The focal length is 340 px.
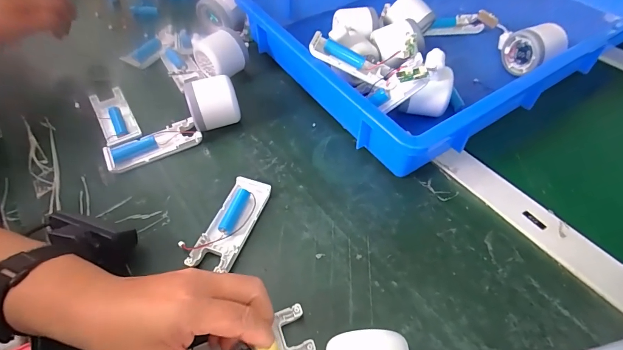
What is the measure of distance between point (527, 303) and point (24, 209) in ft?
1.625

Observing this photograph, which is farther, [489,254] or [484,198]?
[484,198]

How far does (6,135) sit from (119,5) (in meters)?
0.312

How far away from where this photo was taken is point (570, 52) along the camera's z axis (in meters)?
0.388

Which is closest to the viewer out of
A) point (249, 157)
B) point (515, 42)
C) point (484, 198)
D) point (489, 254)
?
point (489, 254)

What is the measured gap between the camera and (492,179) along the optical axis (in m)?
0.373

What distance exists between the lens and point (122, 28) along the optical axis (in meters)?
0.576

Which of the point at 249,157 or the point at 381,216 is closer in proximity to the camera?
the point at 381,216

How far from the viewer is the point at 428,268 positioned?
31.8cm

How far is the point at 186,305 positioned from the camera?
8.68 inches

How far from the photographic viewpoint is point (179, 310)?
8.63 inches

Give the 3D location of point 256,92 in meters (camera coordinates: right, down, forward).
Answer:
(-0.075, -0.113, 0.471)

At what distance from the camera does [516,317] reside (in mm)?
291

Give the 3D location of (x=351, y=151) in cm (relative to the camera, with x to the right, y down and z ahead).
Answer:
(4.7, -2.7, 40.4)

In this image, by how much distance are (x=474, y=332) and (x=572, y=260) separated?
12.3 centimetres

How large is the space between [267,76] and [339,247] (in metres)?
0.277

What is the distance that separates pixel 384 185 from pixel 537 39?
11.16 inches

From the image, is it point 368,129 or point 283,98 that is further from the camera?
point 283,98

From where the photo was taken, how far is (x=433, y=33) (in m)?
0.529

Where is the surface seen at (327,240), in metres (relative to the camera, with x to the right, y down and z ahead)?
(0.016, 0.064, 0.336)

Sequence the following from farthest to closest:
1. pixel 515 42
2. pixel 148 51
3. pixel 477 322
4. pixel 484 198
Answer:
pixel 148 51 → pixel 515 42 → pixel 484 198 → pixel 477 322

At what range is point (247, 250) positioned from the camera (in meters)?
0.327

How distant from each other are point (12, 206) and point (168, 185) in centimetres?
15.8
